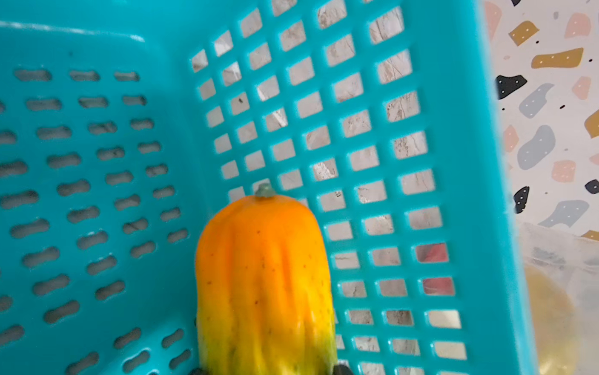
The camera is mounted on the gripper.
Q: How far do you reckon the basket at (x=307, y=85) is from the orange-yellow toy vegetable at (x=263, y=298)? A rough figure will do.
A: The Euclidean distance from the basket at (x=307, y=85) to the orange-yellow toy vegetable at (x=263, y=298) measures 69 millimetres.
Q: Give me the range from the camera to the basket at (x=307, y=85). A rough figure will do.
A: The distance from the camera to the basket at (x=307, y=85) is 106 millimetres.
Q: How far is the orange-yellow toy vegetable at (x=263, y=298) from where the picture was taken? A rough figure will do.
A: The image puts the orange-yellow toy vegetable at (x=263, y=298) at a depth of 76 millimetres.
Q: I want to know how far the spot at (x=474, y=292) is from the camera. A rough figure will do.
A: From the viewpoint of this photo, the spot at (x=474, y=292) is 92 millimetres away.
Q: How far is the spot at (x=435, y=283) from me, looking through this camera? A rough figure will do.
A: The estimated depth of the spot at (x=435, y=283) from the camera is 102 millimetres.
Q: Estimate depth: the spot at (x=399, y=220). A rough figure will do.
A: The spot at (x=399, y=220) appears at a camera distance of 100 millimetres.
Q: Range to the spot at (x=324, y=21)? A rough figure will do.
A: The image puts the spot at (x=324, y=21) at a depth of 108 millimetres.
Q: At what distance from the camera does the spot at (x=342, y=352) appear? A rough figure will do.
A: Seen from the camera, the spot at (x=342, y=352) lies at a depth of 117 millimetres.
